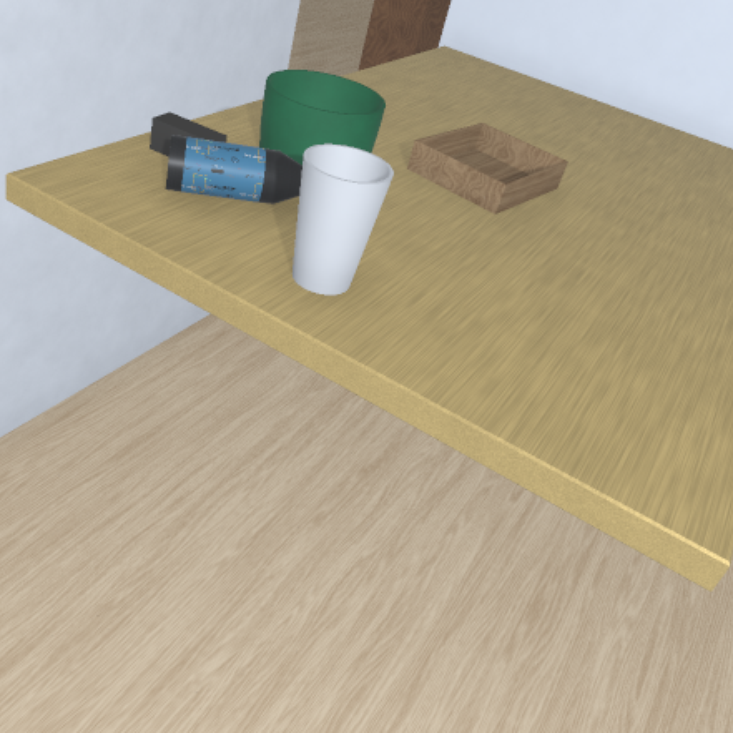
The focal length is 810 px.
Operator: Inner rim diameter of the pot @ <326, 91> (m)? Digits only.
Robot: 0.129
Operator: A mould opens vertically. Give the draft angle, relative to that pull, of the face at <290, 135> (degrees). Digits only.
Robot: 3
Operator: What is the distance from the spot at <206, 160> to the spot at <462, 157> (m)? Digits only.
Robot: 0.409
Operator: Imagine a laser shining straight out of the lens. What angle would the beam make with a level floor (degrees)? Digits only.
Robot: 35
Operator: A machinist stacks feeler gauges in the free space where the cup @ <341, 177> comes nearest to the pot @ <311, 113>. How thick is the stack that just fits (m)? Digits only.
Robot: 0.169
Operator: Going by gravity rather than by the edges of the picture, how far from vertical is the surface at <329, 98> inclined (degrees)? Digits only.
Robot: 2
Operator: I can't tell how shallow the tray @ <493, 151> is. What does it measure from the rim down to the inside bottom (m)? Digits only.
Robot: 0.036
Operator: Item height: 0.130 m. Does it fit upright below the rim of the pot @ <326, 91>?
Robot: no
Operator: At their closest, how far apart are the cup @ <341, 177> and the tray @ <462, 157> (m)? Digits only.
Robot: 0.263
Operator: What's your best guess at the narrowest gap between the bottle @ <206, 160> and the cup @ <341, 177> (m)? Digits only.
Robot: 0.093
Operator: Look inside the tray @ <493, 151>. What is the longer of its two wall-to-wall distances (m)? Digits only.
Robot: 0.154
